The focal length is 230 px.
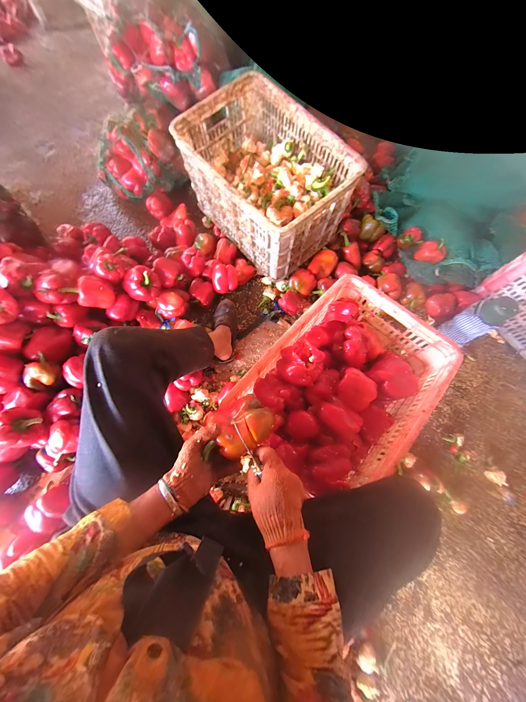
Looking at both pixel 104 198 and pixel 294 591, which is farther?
pixel 104 198

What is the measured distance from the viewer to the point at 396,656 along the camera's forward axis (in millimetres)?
571

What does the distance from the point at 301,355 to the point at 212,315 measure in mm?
428

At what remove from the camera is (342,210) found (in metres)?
0.776

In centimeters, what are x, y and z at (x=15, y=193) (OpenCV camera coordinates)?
(-111.0, -70.6, 104.0)

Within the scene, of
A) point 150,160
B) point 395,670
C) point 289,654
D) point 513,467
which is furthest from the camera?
point 150,160

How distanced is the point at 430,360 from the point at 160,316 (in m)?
0.837

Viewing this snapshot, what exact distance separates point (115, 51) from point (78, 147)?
0.548 metres

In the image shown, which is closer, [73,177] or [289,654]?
[289,654]

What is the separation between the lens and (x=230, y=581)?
0.303 m

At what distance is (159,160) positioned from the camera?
94.9 cm

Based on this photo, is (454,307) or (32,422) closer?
(32,422)

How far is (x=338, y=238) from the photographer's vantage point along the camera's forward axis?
973 millimetres

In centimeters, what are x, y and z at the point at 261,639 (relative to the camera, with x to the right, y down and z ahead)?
(-0.2, 37.0, 29.7)

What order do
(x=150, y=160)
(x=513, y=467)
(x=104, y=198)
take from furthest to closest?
(x=104, y=198) > (x=150, y=160) > (x=513, y=467)

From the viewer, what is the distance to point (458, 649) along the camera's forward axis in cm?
57.9

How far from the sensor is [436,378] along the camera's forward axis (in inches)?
22.37

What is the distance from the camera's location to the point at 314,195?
74.0 centimetres

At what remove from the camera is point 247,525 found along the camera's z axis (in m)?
0.379

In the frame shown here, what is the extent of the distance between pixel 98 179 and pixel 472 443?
183.9cm

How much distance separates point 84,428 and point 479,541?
3.411 ft

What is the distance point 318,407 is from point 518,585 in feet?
2.472

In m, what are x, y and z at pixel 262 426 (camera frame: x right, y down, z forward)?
(-0.001, 0.137, 0.421)
